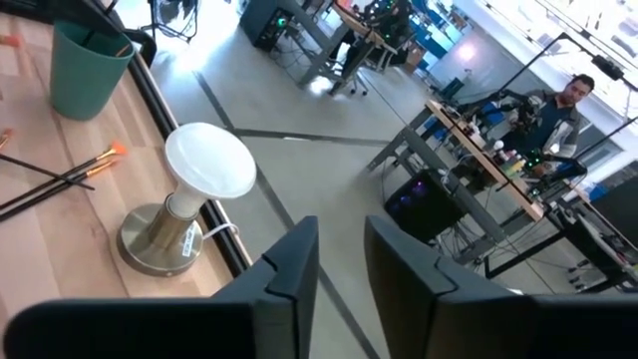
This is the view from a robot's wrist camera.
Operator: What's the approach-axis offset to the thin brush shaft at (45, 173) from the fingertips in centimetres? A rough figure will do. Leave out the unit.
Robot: 26
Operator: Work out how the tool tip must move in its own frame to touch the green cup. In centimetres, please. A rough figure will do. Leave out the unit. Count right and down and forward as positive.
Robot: [-29, -4, +32]
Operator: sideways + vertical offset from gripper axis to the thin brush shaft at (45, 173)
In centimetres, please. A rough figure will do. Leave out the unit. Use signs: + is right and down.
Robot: [-33, +7]
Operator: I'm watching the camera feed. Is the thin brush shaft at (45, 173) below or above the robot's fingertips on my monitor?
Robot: above
